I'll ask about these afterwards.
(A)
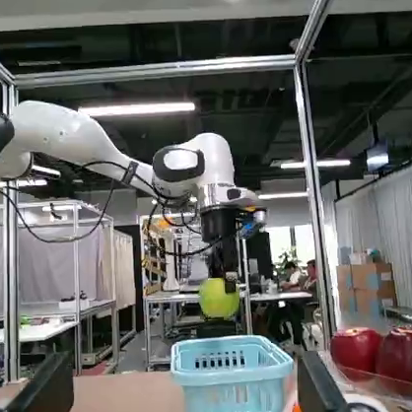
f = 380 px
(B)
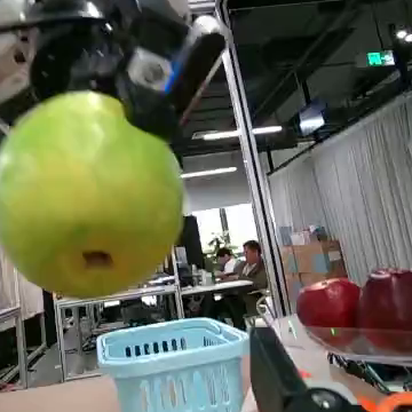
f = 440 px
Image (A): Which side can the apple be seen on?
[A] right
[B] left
[A] right
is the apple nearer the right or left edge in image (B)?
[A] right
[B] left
[B] left
